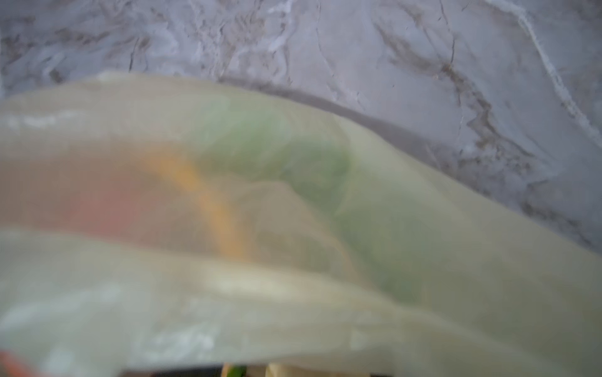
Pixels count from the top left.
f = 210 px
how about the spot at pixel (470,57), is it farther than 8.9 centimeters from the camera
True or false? True
